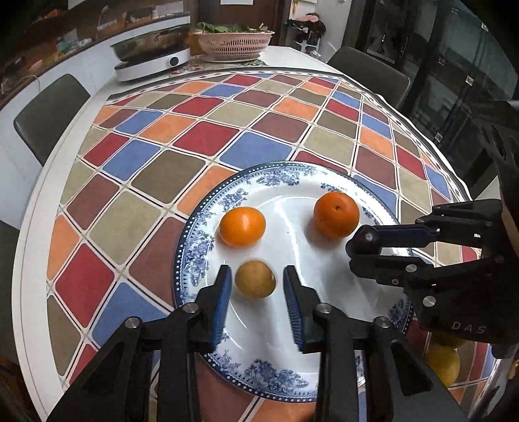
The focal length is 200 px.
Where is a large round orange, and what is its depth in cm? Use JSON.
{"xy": [242, 226], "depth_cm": 14.6}
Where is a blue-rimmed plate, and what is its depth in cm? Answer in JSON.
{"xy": [258, 356], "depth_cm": 11.5}
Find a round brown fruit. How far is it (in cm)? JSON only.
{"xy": [255, 280], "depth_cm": 11.7}
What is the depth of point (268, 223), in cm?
17.6
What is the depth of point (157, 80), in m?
0.383
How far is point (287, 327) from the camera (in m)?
0.132
